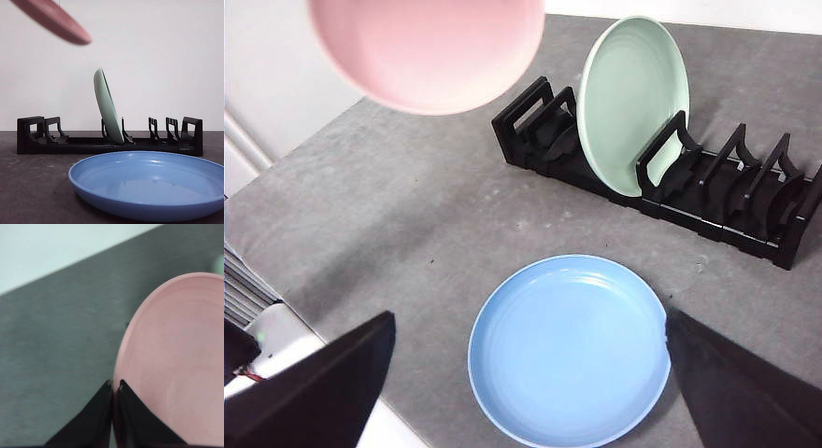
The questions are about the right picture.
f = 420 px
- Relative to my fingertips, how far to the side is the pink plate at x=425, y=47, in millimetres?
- I need to move sideways to line up with the pink plate at x=425, y=47, and the move is 93 millimetres to the left.
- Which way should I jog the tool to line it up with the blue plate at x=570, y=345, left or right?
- The lateral correction needed for the blue plate at x=570, y=345 is to the right.
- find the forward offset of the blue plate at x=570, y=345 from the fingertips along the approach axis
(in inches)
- Measured along the approach axis, the fingertips are short of the blue plate at x=570, y=345 by 9.7 inches.
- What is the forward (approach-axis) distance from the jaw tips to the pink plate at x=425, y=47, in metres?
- The approach depth from the fingertips to the pink plate at x=425, y=47 is about 0.301 metres.
